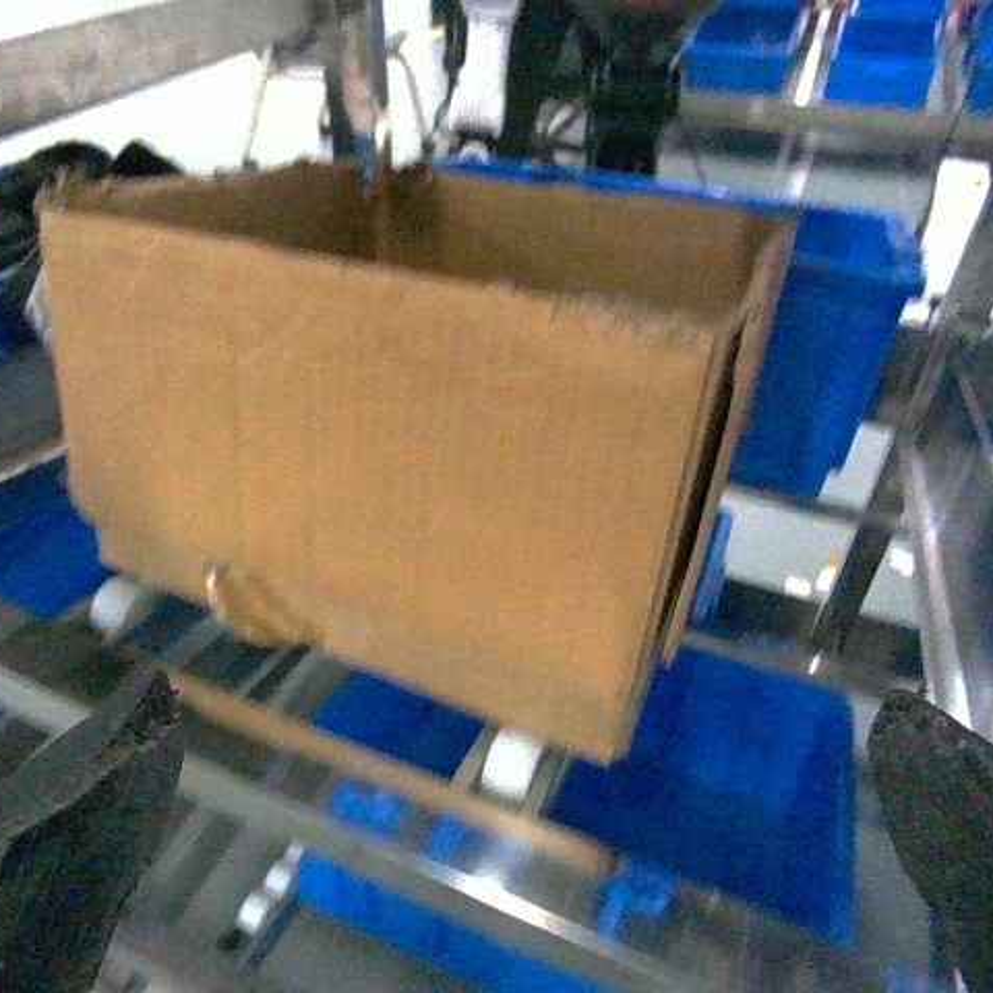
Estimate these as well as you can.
How far would my fingertips travel in a straight line to get to the box at <394, 435> in meters?
It's 0.233 meters.

